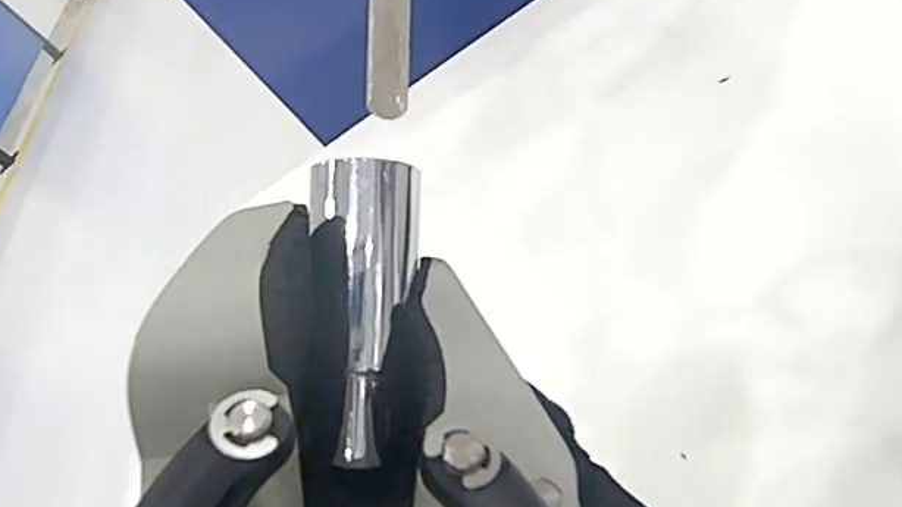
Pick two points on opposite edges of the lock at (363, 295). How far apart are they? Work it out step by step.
Actual size ≈ 5.0 cm
Edges: (363, 159), (363, 468)
Apparent size = 468 − 159 = 309 px
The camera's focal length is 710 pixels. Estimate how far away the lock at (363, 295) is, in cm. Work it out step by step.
Distance = focal length × actual size ÷ apparent size = 710 × 5.0 ÷ 309 = 11.5 cm
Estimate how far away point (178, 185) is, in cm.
250.4
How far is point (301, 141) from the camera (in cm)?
210.6
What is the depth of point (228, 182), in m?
2.259
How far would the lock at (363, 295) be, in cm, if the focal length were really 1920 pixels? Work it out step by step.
Distance = focal length × actual size ÷ apparent size = 1920 × 5.0 ÷ 309 = 31.1 cm
